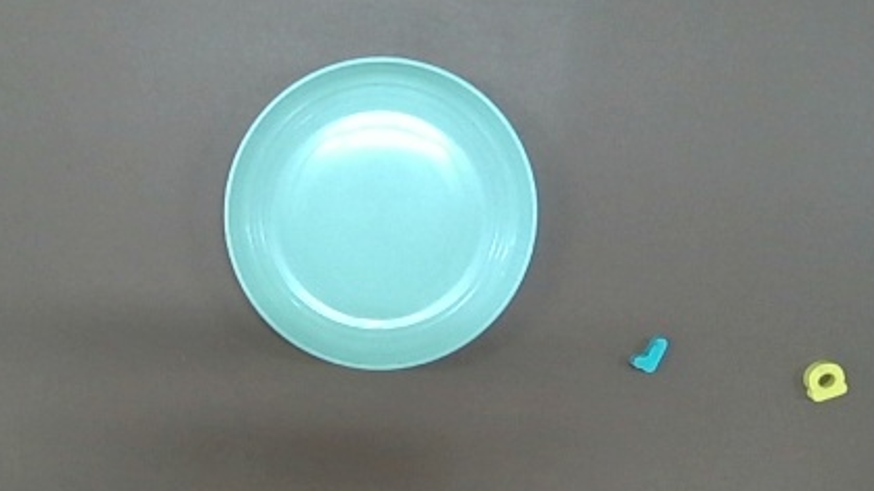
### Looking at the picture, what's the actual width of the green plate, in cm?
Best guess: 19.9 centimeters.

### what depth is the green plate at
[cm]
Somewhere near 52.8 centimeters.

